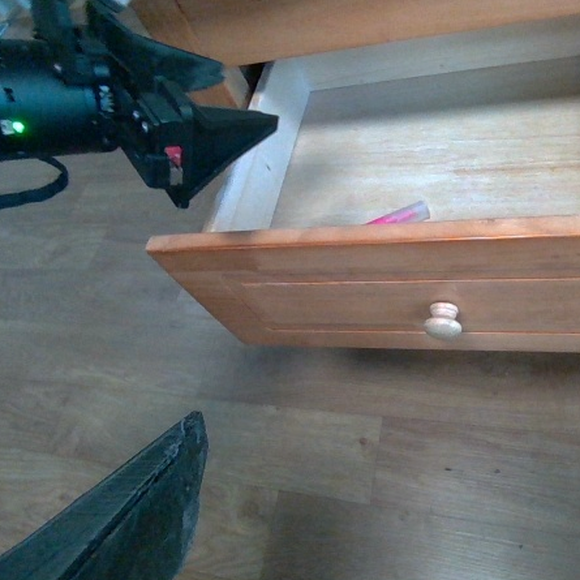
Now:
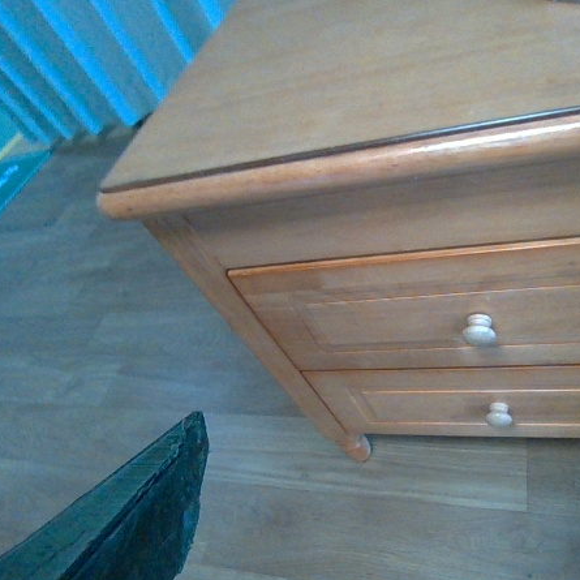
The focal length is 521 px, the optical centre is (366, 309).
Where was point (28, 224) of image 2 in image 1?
out of view
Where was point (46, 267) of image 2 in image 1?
hidden
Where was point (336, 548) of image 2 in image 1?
[321, 378]
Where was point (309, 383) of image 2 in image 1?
hidden
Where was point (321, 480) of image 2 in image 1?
hidden
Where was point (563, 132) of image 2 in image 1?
out of view
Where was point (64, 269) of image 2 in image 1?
hidden
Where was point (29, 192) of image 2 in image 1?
out of view
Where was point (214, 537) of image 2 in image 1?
[207, 375]
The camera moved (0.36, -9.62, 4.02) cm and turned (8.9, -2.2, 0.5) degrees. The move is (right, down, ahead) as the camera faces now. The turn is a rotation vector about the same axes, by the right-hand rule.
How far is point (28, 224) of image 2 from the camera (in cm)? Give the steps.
Same point in image 1: out of view, so can't triangulate
Depth by eye ≈ 147.3 cm
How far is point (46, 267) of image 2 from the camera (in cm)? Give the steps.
Same point in image 1: hidden, so can't triangulate
Depth by eye ≈ 129.5 cm
